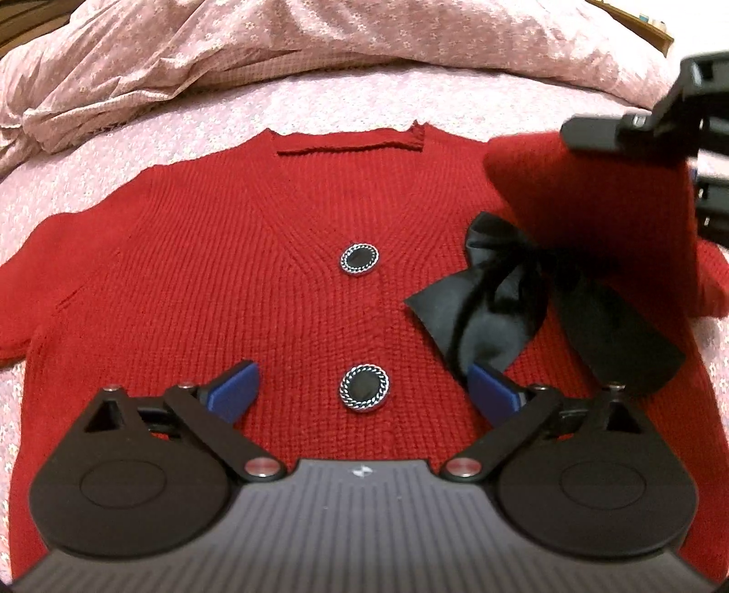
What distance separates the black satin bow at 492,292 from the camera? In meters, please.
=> The black satin bow at 492,292 sits about 0.172 m away.
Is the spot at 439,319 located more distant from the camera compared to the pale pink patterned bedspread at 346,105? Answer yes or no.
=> No
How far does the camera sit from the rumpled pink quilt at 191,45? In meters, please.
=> The camera is 0.336 m from the rumpled pink quilt at 191,45.
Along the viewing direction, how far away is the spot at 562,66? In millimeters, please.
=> Its depth is about 431 mm.
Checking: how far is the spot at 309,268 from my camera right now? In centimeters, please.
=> About 18.7 cm from the camera.
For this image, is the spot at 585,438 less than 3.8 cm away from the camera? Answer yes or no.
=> No
